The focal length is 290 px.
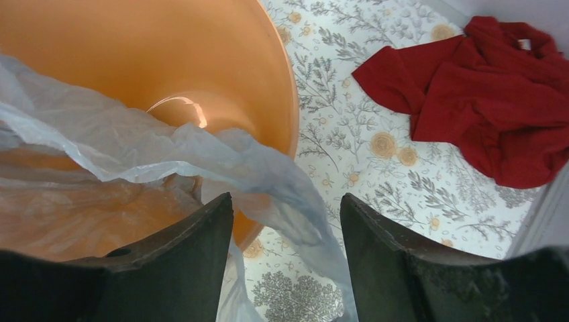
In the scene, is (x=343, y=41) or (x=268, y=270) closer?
(x=268, y=270)

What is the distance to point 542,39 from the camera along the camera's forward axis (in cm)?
41.8

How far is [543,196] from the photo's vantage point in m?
0.440

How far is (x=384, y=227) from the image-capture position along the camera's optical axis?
9.6cm

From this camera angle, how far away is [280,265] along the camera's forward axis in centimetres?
40.0

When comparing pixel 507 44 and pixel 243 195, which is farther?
pixel 507 44

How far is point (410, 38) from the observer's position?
1.458 ft

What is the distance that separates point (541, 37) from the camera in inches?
16.51

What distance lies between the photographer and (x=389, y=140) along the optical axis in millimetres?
428

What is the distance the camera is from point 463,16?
17.98 inches

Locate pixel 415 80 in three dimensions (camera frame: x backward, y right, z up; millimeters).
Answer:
(-428, 189, 125)

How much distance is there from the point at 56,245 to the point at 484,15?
1.998 ft

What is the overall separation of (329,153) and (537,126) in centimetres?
27.5

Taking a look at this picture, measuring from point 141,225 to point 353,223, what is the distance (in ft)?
0.763

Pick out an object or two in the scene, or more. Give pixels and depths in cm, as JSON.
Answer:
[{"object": "crumpled dark red cloth", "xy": [483, 100], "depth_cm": 39.0}]

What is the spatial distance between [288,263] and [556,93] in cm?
41.5

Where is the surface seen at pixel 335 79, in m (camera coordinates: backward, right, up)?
(-0.429, 0.072, 0.126)

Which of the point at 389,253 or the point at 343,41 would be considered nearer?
the point at 389,253
